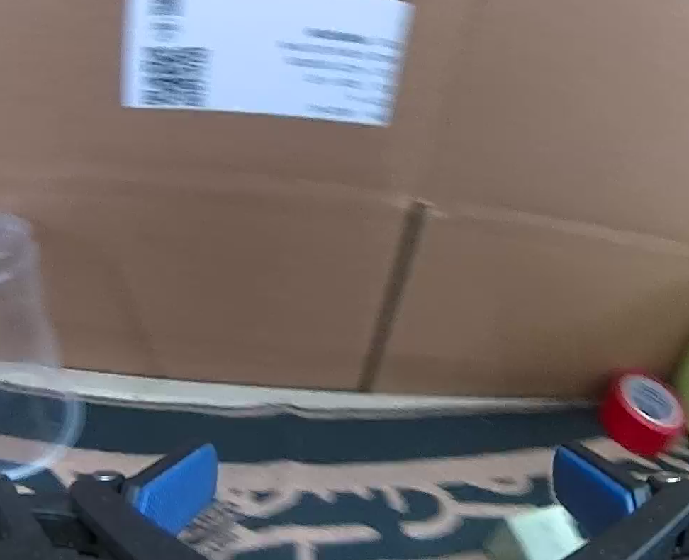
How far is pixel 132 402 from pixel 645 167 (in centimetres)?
23.0

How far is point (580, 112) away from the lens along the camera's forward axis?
0.555 ft

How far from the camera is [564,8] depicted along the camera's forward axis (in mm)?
146

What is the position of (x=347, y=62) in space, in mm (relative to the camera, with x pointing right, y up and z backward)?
(0, 66, -150)

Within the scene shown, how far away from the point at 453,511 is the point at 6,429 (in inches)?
6.99

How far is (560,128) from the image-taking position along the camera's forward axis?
0.17 metres

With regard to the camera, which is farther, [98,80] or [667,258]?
[667,258]

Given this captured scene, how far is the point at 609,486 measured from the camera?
9.4 cm

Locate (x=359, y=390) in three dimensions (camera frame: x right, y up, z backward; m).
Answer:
(0.007, -0.050, -0.235)

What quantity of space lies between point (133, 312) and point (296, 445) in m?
0.08

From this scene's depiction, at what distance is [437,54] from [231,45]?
0.205 ft

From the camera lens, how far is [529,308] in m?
0.22

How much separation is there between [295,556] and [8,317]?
0.15 m

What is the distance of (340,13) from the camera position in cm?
14.1

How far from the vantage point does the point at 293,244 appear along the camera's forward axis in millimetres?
185

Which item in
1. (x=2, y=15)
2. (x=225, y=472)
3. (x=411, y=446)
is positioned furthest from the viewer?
(x=411, y=446)

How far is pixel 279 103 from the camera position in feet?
0.51

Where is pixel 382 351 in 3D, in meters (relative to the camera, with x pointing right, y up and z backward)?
(0.016, -0.031, -0.223)

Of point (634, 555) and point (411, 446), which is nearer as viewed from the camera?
point (634, 555)

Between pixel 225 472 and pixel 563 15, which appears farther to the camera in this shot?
pixel 225 472

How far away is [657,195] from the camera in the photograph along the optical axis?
0.20m

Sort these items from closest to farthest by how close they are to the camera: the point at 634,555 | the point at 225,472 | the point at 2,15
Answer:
the point at 634,555 → the point at 2,15 → the point at 225,472

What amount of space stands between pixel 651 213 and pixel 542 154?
6.8 centimetres
